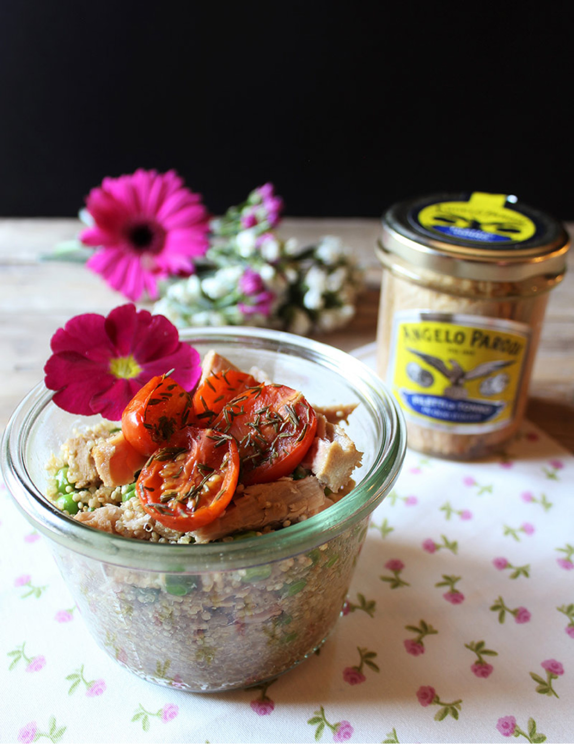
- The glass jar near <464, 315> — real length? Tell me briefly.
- around 3.9 in
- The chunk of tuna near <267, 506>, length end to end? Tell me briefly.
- Estimated 1.5 in.
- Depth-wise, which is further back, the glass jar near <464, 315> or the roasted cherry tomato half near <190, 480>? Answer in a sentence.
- The glass jar is deeper.
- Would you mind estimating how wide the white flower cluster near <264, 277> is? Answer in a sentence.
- I'd estimate 2.6 in.
